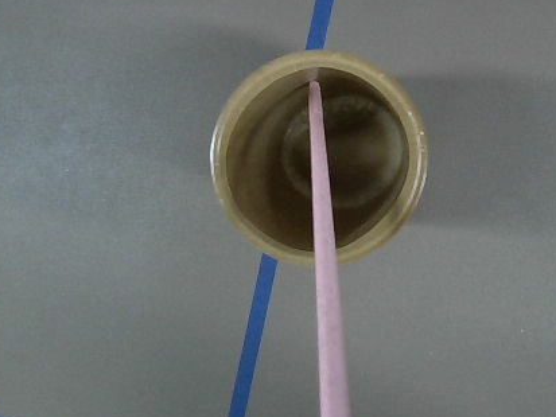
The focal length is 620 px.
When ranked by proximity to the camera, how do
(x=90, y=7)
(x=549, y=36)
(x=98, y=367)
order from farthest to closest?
(x=98, y=367) → (x=90, y=7) → (x=549, y=36)

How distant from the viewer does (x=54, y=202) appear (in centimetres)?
39.1

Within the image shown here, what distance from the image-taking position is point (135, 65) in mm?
372

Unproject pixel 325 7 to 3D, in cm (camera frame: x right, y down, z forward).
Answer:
(2.7, -11.4, 34.9)

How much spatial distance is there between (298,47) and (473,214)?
137 mm

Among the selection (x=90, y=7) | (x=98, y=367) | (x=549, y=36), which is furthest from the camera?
(x=98, y=367)

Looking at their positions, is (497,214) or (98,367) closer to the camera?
(497,214)

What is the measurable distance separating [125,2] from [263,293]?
0.192m

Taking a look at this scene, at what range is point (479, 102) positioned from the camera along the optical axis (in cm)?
34.1

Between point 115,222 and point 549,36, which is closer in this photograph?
point 549,36

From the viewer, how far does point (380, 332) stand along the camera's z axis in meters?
0.364

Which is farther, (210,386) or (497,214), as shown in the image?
(210,386)

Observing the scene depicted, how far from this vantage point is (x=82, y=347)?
1.306ft

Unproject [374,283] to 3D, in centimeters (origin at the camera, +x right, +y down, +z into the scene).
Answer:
(5.6, 4.3, 36.1)

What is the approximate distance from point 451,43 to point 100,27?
20.6 centimetres

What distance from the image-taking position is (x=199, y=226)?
376mm

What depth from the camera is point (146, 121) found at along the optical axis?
37.5cm

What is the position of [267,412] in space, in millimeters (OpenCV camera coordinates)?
(-7, 124, 382)

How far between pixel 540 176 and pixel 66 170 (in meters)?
0.279

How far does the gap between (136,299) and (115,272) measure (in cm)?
2.1

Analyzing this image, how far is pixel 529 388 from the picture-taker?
0.353 meters

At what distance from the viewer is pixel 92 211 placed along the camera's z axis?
38.7 centimetres

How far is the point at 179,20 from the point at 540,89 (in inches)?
8.16
